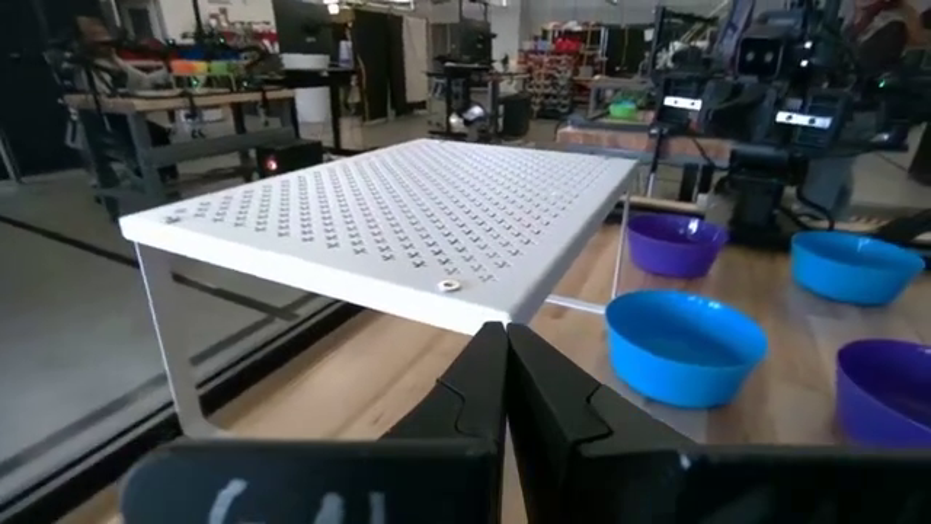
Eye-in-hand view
Operator: Would a rightward motion of the gripper carry it away from the purple bowl at column 883, row 366?
A: Yes
B: No
Robot: B: No
Operator: On the image's horizontal axis, does the purple bowl at column 883, row 366 fall left or right of the blue bowl at column 687, row 342?
A: right
B: left
Robot: A: right
Operator: With a forward move of 10 centimeters, do the fingertips end up short of where they'd be level with the blue bowl at column 687, row 342?
A: Yes
B: No
Robot: A: Yes
